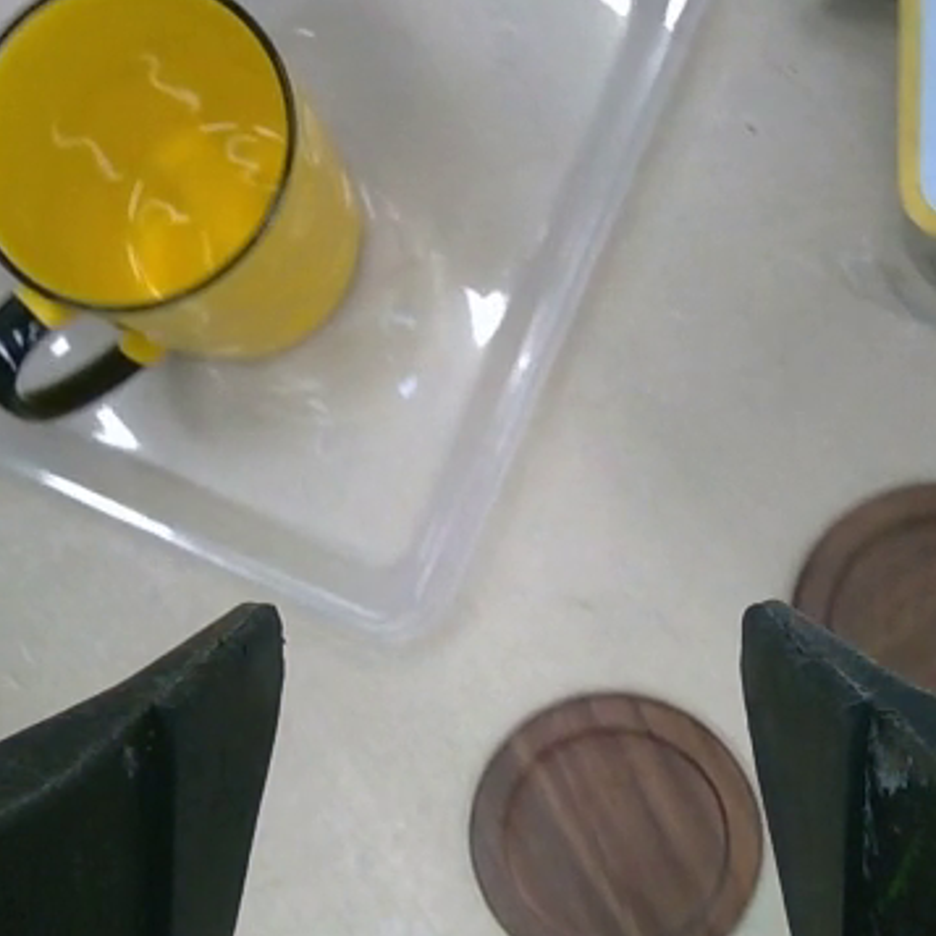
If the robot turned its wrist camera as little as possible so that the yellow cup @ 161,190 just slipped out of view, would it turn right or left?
Right
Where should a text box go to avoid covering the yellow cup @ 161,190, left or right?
Right
